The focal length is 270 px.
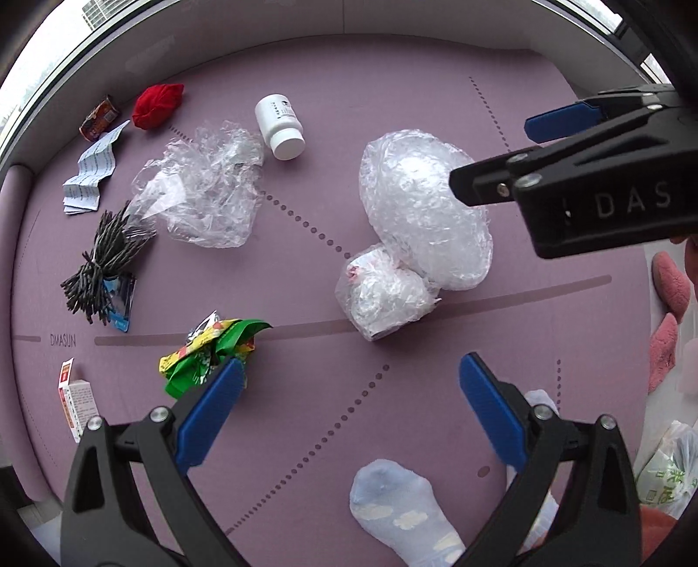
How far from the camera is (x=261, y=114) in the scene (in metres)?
0.239

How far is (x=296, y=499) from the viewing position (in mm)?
211

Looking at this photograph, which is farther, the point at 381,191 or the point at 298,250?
the point at 298,250

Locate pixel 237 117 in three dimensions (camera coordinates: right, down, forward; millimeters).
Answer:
(-150, -220, 279)

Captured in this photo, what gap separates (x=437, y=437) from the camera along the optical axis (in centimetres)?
22.1

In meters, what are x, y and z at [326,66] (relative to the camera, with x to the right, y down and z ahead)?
(-0.035, -0.313, 0.290)

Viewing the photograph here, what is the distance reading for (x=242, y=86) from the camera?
0.288 meters

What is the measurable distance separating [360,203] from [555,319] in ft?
0.827

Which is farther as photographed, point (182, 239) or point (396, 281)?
point (182, 239)

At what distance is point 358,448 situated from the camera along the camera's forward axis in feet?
0.724

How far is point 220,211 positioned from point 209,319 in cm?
10.0

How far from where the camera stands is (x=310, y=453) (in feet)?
0.724

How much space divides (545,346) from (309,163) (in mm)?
328

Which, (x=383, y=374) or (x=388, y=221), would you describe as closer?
(x=388, y=221)

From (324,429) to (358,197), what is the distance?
229 millimetres

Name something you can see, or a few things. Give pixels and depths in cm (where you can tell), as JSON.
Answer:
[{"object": "purple mat", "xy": [393, 87], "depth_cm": 28.1}, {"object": "red cloth", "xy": [155, 105], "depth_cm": 24.7}, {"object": "green snack wrapper", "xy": [210, 353], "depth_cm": 18.8}, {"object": "can", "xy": [98, 118]}, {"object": "smaller plastic ball", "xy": [384, 292], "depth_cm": 19.3}, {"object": "loose clear bag", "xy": [205, 188]}]

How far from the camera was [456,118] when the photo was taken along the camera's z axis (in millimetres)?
273

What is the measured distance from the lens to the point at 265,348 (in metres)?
0.237
